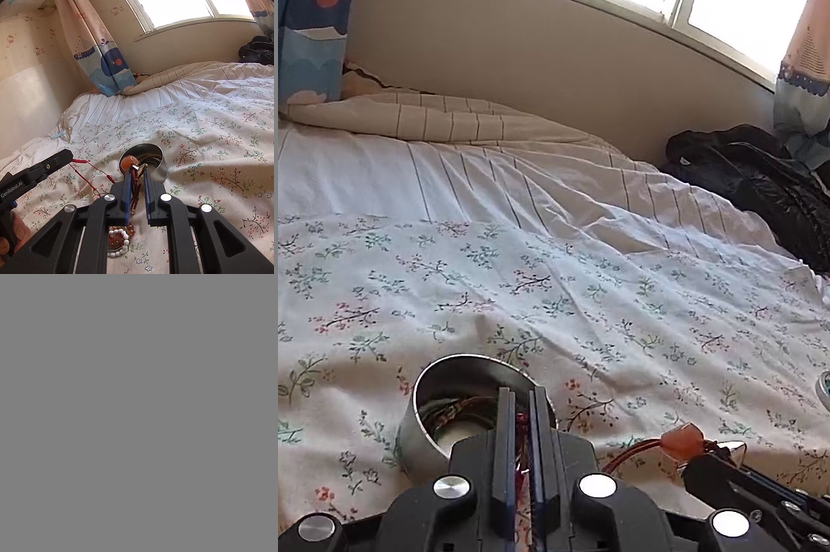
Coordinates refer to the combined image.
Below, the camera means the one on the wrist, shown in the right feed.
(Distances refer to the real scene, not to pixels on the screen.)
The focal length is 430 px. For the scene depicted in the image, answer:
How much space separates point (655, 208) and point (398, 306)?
0.613 meters

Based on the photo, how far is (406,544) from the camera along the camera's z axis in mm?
58

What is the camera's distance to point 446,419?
10.79 inches

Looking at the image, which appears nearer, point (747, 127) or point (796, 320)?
point (796, 320)

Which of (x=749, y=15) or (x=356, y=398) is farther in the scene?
(x=749, y=15)

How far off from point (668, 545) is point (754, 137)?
4.157ft

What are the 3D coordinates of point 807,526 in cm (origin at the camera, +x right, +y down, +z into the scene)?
(9.0, 8.4, 11.2)

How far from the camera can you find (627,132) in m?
1.186

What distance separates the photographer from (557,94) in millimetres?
1070

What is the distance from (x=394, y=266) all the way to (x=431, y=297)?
0.071m

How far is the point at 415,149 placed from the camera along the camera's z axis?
747mm

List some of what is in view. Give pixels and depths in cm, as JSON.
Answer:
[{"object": "round metal tin", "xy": [440, 397], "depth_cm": 28.4}, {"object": "dark jacket", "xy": [777, 186], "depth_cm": 96.1}]

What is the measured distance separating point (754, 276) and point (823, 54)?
958 millimetres

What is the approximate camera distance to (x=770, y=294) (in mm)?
686

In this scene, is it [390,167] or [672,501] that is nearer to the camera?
[672,501]

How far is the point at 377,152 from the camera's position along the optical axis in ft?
2.294

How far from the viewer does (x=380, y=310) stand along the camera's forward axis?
34.9cm

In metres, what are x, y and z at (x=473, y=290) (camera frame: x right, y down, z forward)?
(-0.081, 0.015, 0.429)
